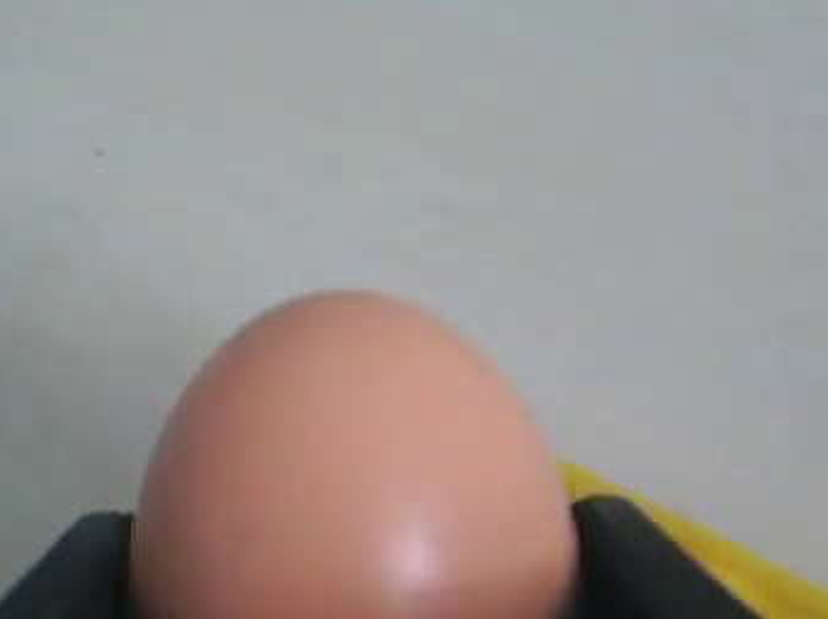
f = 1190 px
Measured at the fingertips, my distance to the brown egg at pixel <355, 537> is 29 mm.
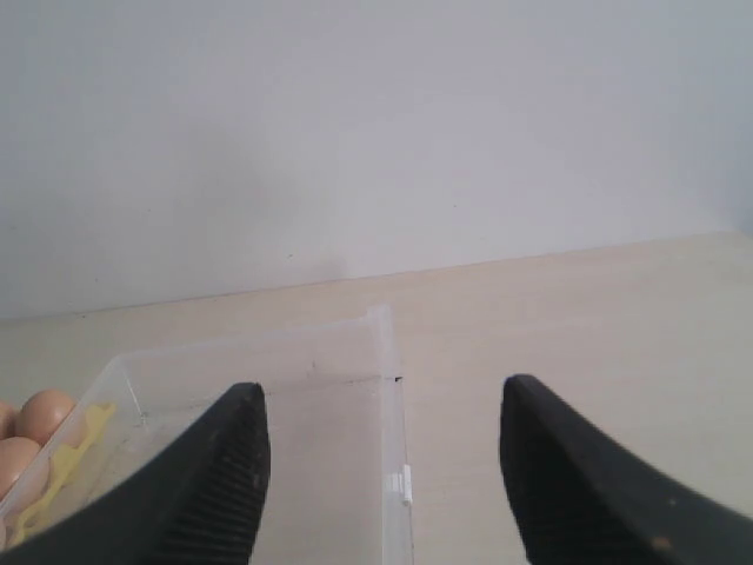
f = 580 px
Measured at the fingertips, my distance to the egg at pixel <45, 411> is 385 mm.
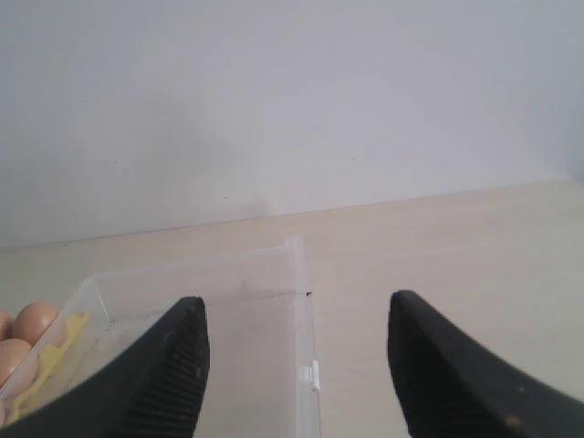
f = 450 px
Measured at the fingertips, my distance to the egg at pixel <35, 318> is 384 mm.
